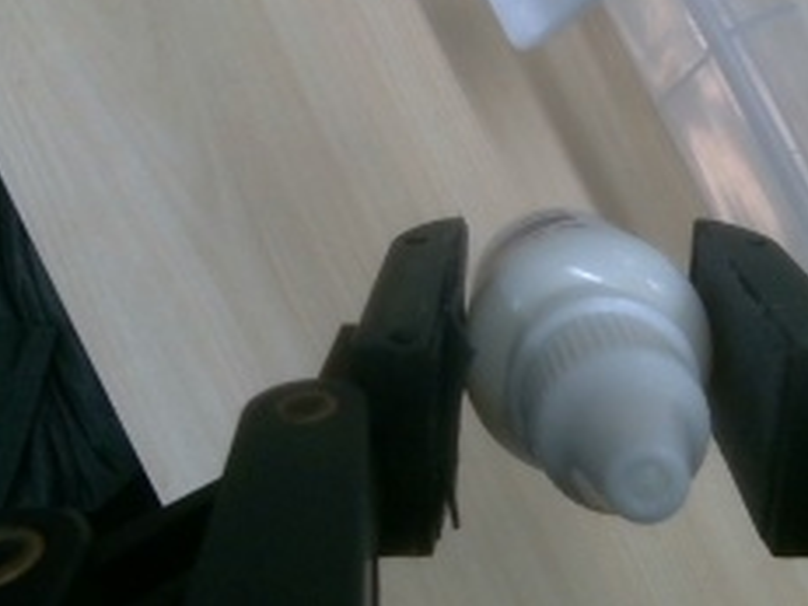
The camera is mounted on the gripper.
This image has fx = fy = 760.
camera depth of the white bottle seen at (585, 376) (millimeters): 76
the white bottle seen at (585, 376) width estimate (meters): 0.027
